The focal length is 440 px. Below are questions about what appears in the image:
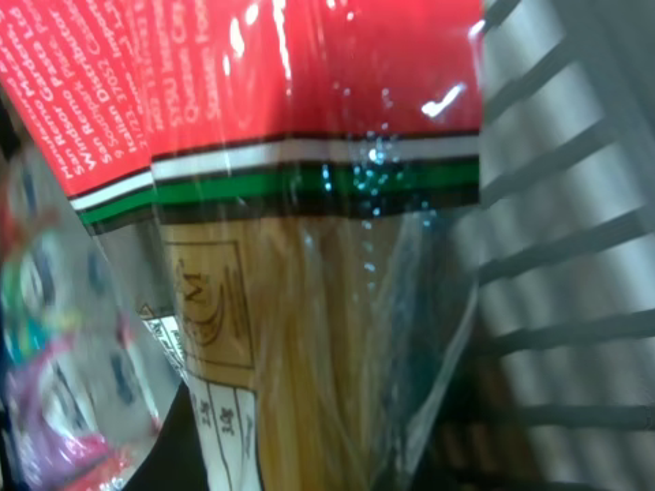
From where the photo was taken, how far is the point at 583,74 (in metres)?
0.184

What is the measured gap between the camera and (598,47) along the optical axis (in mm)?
177

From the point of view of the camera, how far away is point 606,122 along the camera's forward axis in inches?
7.12

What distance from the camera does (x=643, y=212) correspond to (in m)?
0.176

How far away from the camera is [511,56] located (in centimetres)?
20.3
